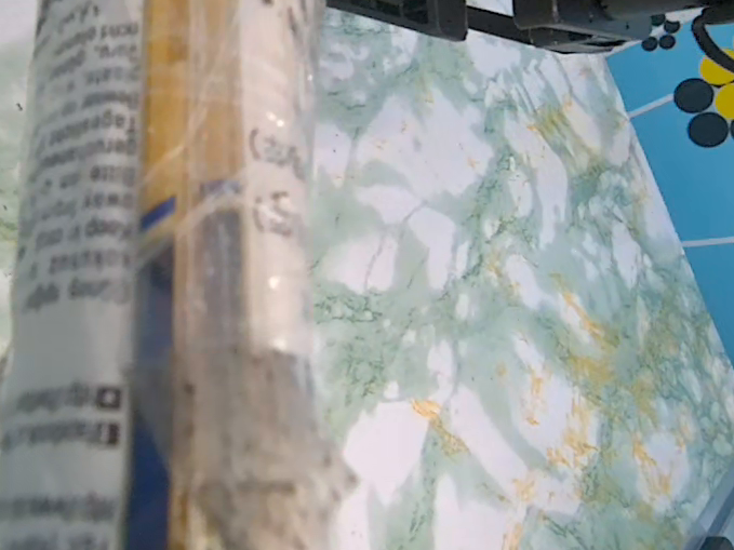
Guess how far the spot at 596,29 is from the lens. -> 27.0 cm.
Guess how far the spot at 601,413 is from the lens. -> 48.4 cm.
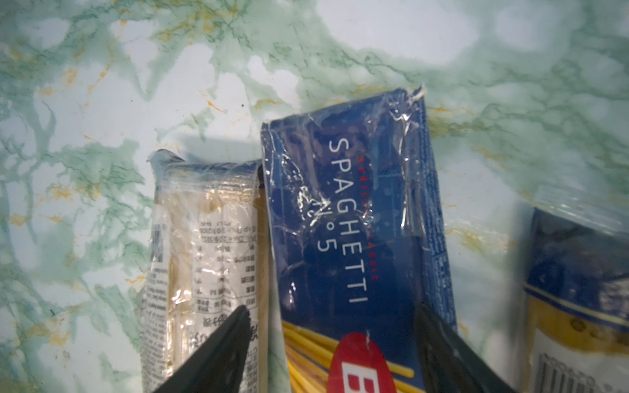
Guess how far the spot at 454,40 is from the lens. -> 11.0 cm.
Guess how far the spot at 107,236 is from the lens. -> 17.7 cm.
